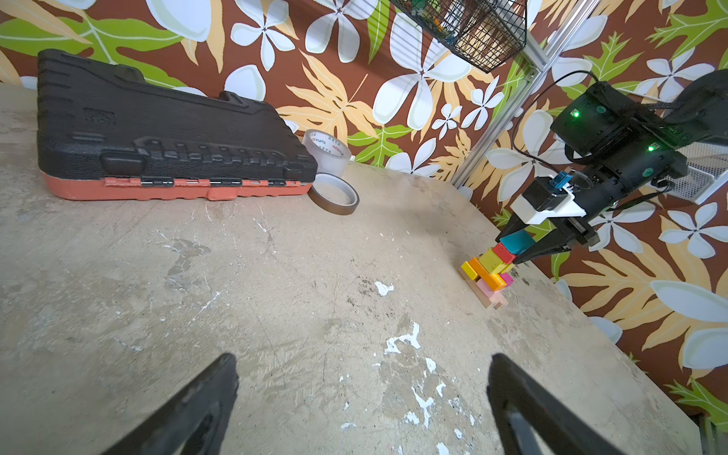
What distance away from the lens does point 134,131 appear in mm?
244

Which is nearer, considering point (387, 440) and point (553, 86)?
point (387, 440)

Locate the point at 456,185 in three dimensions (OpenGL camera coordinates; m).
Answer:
(0.338, 0.132, -0.912)

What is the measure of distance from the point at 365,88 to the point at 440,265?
1.231ft

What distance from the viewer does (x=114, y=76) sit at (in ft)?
0.960

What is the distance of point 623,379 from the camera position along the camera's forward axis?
460 mm

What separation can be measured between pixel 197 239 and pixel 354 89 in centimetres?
41.8

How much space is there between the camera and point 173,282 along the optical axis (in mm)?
219

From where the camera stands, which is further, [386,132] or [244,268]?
[386,132]

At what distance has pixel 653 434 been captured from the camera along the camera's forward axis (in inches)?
15.22

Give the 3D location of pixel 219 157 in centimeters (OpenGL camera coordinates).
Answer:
(-15.6, 6.9, -27.9)

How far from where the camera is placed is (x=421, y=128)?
0.692m

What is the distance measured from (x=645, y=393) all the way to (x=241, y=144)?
0.785 meters

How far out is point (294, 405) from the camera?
0.645ft

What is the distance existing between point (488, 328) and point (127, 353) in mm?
411

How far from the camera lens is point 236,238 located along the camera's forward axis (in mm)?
284

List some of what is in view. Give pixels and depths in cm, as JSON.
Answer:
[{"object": "teal block", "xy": [516, 241], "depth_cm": 39.2}]
